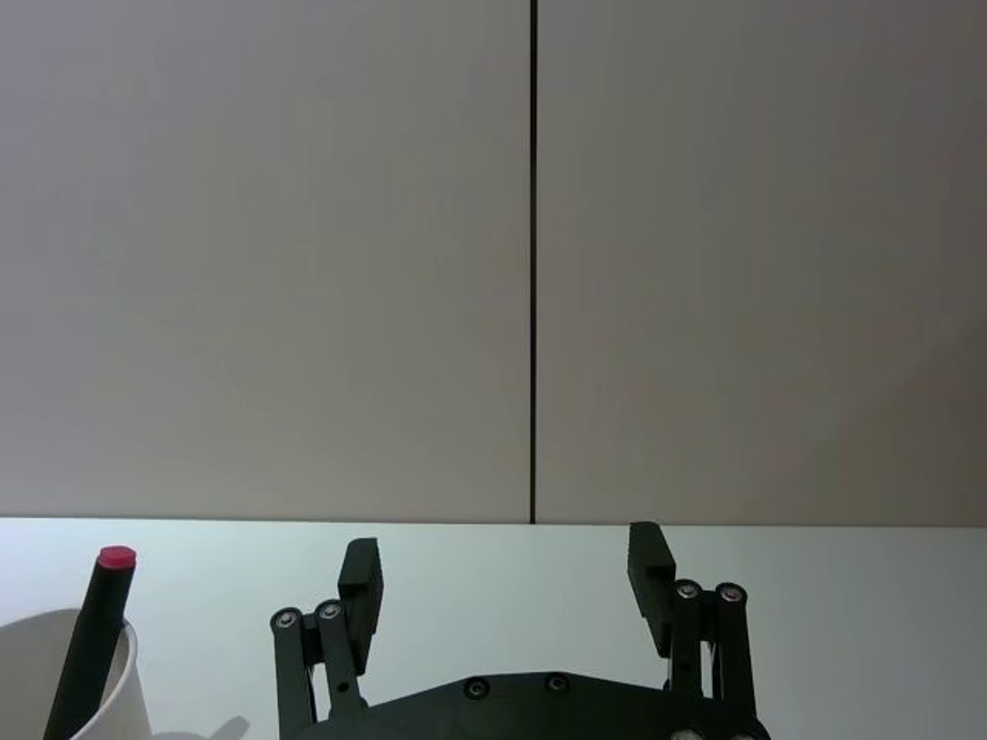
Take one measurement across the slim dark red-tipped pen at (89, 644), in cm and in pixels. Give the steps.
Actual size ≈ 1.7 cm
Edge pixels: (72, 639), (113, 651)
Size in the image = √((113 - 72)² + (651 - 639)²) = 43 px
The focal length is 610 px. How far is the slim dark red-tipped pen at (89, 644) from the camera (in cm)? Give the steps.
Distance = focal length × actual size / size in the image = 610 × 1.7 / 43 = 24.1 cm
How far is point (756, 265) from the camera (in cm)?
39.2
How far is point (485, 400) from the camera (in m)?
0.446
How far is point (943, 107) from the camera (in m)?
0.344
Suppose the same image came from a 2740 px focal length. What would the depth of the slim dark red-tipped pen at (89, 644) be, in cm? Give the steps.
Distance = focal length × actual size / size in the image = 2740 × 1.7 / 43 = 108.3 cm
